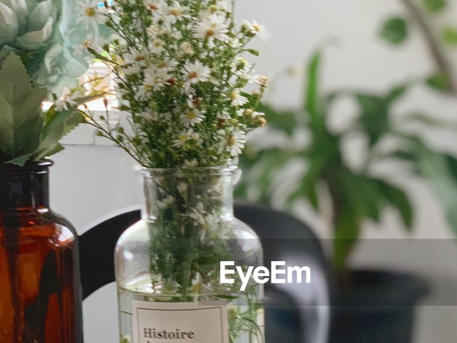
Input: depth from camera for the amber glass vase seen at (7, 269)
I need it in cm.
Output: 94.2
Input: How far do you reckon the black chair seen at (283, 300) is from the clear glass bottle vase seen at (190, 323)? I need it in cm.
Output: 90.8
Input: Which is farther away in this picture, the black chair seen at (283, 300) or the clear glass bottle vase seen at (190, 323)?
Output: black chair
